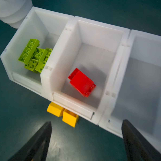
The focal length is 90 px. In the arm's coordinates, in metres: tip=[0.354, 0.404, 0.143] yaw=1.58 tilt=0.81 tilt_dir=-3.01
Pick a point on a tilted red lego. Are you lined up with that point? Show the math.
Tilted red lego: at (81, 82)
Where the gripper would land if it went straight down: (88, 117)
Offset right in the image: about -0.013 m
Offset up in the image: about 0.069 m
Image right, in the arm's axes = (cos(yaw), sin(yaw)) = (cos(1.58), sin(1.58)) = (-0.009, 1.000)
Image up, in the arm's axes = (-sin(yaw), cos(yaw)) = (-1.000, -0.009)
Move = offset right * image right + offset up * image up = -0.013 * (-0.009, 1.000) + 0.069 * (-1.000, -0.009) = (-0.069, -0.014) m
New position = tip + move = (0.354, 0.404) + (-0.069, -0.014) = (0.285, 0.390) m
Distance to move = sqrt((-0.069)^2 + (-0.014)^2) = 0.070 m
Lined up (within 0.02 m)? 0.070 >= 0.02, so no
